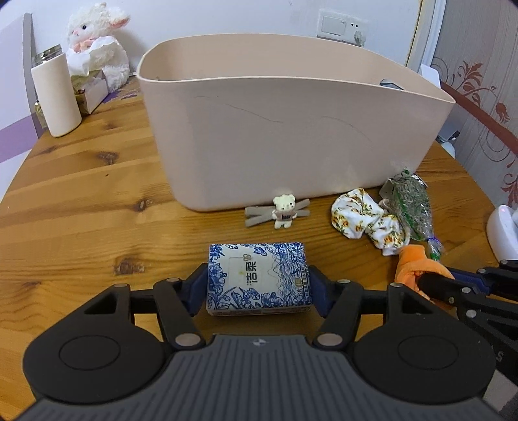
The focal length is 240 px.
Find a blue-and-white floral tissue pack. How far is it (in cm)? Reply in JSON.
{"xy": [259, 278], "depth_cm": 13.5}
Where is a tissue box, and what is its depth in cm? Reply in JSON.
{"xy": [92, 87], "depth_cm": 32.4}
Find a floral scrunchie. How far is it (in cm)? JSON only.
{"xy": [366, 220], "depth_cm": 18.0}
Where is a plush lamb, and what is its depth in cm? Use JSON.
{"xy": [97, 45], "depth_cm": 31.2}
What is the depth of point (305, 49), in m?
0.28
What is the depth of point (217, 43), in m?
0.25
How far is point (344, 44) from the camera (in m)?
0.28
